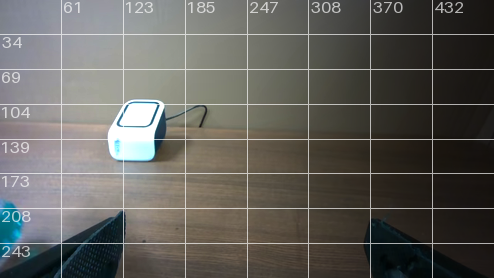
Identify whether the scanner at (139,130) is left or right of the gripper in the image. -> Left
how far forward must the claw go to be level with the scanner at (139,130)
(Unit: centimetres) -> 36.3 cm
